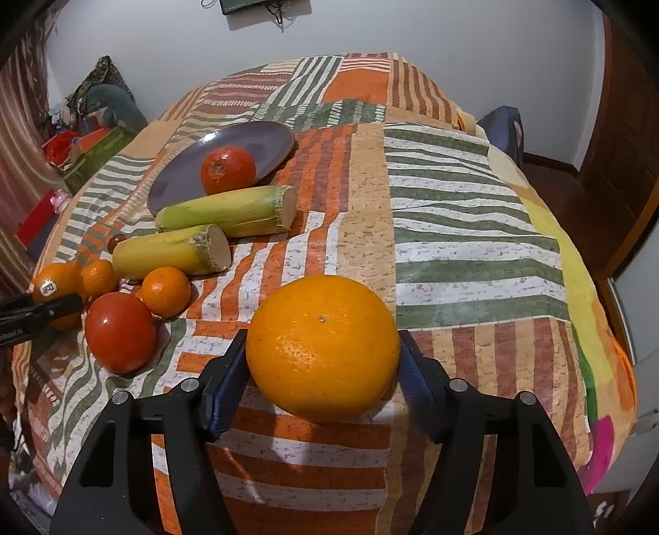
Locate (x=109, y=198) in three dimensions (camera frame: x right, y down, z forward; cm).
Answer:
(-36.2, -12.8, 30.8)

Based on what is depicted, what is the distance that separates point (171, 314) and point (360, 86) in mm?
470

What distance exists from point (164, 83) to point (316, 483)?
5.610 feet

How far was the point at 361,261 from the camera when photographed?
13.8 centimetres

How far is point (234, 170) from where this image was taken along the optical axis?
0.577ft

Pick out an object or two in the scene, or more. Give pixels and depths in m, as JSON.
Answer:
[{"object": "red tomato", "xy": [227, 170], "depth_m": 0.173}, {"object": "dark bag", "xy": [502, 127], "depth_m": 0.864}]

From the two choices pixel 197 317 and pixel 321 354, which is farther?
pixel 197 317

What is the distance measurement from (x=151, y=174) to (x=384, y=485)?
0.41 meters

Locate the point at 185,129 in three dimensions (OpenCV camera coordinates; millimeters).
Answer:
(-250, -264, 365)

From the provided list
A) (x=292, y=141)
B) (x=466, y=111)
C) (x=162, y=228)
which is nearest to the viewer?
(x=162, y=228)

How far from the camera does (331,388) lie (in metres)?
0.08

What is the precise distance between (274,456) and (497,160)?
13.56 inches

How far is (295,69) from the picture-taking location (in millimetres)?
452

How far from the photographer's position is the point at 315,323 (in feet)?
0.29

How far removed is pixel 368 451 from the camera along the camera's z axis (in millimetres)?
92

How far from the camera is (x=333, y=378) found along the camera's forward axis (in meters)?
0.08

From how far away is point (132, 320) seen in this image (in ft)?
0.36

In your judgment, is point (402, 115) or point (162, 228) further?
point (402, 115)
